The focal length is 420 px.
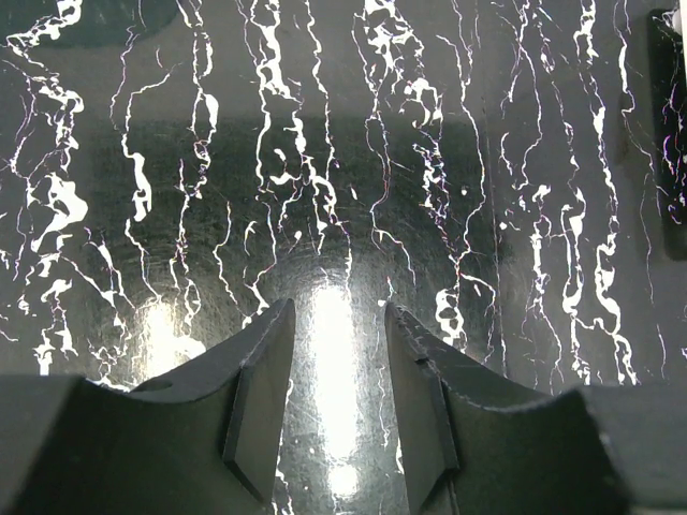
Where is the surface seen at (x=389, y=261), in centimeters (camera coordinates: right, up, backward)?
(3.8, 0.0, -36.0)

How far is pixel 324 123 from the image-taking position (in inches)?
13.92

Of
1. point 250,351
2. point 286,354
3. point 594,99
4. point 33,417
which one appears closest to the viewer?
point 33,417

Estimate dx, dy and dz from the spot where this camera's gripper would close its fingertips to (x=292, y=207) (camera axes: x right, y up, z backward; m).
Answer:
(-0.041, 0.064, -0.195)

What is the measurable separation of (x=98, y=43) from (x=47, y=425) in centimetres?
37.7

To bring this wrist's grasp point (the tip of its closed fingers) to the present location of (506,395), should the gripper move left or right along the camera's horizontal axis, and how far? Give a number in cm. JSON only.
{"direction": "right", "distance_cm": 2.9}

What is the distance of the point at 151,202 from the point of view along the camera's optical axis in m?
0.32

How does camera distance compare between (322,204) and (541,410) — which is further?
(322,204)

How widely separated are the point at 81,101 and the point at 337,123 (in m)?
0.20

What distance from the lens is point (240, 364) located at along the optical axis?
87 millimetres

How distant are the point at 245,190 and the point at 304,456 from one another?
0.22m

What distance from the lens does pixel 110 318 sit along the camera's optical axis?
31.1 cm

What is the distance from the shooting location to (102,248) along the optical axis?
31.2cm

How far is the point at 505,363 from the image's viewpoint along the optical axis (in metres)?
0.38

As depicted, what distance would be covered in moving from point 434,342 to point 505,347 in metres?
0.31

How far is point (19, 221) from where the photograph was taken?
301mm

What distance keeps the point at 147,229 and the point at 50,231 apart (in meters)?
0.07

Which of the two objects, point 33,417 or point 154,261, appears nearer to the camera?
point 33,417

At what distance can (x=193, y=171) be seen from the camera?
1.079ft

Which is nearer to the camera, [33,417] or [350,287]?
[33,417]

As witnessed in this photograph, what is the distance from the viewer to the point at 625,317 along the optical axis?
41.0cm

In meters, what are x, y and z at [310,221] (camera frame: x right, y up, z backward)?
(-0.028, 0.033, -0.347)

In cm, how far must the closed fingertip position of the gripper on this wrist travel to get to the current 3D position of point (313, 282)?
19.8

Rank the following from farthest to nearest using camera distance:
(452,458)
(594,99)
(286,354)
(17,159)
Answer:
(594,99), (17,159), (286,354), (452,458)

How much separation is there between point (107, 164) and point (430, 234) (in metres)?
0.27

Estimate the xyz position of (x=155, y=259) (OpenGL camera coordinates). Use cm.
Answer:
(-14.6, 0.2, -32.0)

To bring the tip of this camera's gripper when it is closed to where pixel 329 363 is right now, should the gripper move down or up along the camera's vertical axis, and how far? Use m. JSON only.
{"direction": "down", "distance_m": 0.065}
